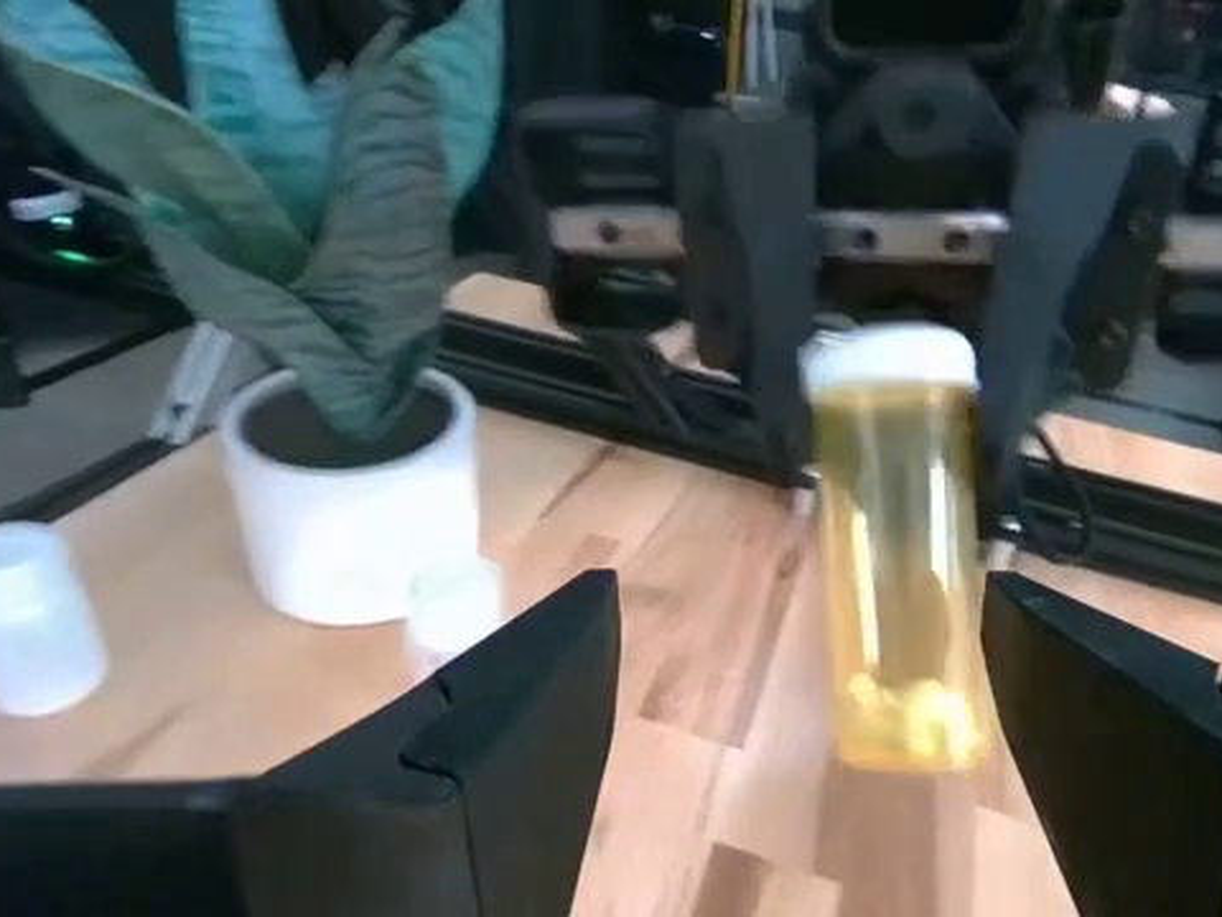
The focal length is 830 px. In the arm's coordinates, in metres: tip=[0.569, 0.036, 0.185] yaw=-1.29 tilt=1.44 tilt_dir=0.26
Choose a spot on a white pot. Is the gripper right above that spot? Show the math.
White pot: pixel (355, 510)
Where the gripper would land: below the picture
Error right in the picture ≈ -0.137 m
Error up in the picture ≈ 0.171 m
Picture right, in the arm's axes = (cos(yaw), sin(yaw)) = (cos(-1.29), sin(-1.29)) = (0.277, -0.961)
Picture up, in the arm's axes = (-sin(yaw), cos(yaw)) = (0.961, 0.277)
Move = error right * picture right + error up * picture up = -0.137 * (0.277, -0.961) + 0.171 * (0.961, 0.277) = (0.126, 0.179) m
New position = tip + move = (0.569, 0.036) + (0.126, 0.179) = (0.695, 0.215) m
Length of the move = sqrt(0.126^2 + 0.179^2) = 0.219 m
Lined up (within 0.02 m)? 0.219 >= 0.02, so no
